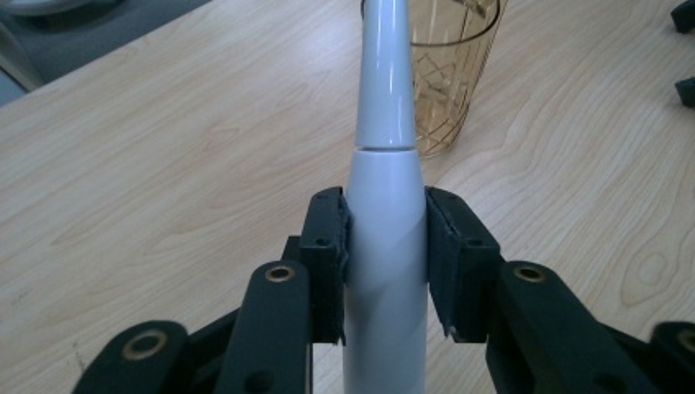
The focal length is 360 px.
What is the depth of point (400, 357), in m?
0.098
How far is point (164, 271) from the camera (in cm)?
23.8
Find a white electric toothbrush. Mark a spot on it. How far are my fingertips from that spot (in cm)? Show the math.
Where the fingertips would meet: at (378, 220), depth ≈ 11.4 cm
White electric toothbrush: at (387, 271), depth ≈ 9.3 cm
Forward = object depth - fingertip depth = 9.3 - 11.4 = -2.1 cm
Right of the fingertips ≈ 0.1 cm
Down from the fingertips ≈ 1.2 cm
Straight-line distance = √(forward² + right² + down²) = √((-2.1)² + 0.1² + 1.2²) = 2.4 cm
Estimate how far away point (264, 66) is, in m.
0.335
